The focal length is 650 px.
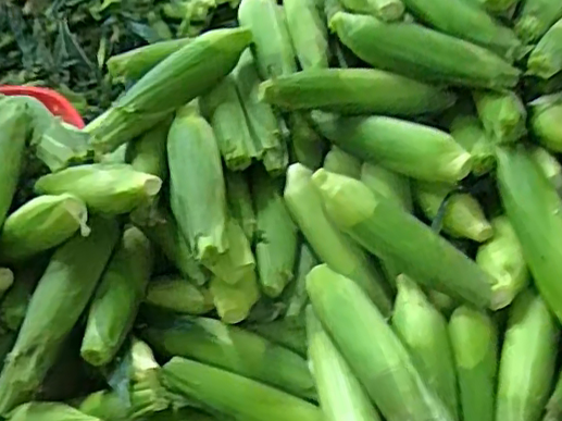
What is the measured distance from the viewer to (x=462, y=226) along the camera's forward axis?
720mm

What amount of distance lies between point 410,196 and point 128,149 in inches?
13.44

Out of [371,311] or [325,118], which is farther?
[325,118]

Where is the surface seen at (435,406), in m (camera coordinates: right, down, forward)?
(0.142, 0.180, 0.588)

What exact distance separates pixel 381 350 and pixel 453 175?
0.21m

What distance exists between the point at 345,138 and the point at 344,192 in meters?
0.09

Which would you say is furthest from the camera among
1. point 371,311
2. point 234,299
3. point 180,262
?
point 180,262

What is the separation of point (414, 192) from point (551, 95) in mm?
184

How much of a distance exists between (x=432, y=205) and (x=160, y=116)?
34.5 cm

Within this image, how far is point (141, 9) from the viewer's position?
2343 mm

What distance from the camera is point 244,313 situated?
2.365 ft

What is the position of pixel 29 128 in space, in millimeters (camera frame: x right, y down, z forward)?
(-322, -105, 840)

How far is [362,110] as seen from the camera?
0.77m

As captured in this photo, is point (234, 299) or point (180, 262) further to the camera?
point (180, 262)

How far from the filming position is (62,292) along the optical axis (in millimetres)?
691

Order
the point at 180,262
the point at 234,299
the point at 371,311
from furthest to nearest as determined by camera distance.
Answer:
the point at 180,262, the point at 234,299, the point at 371,311

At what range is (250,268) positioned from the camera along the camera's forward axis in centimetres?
71.4

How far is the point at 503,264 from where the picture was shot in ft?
2.21

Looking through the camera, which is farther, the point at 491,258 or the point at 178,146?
the point at 178,146

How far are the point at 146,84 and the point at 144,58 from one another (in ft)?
0.34

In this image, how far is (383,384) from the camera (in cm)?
59.0

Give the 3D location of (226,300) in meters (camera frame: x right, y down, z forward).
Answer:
(-0.060, 0.100, 0.715)

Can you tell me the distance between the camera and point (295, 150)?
0.86 meters
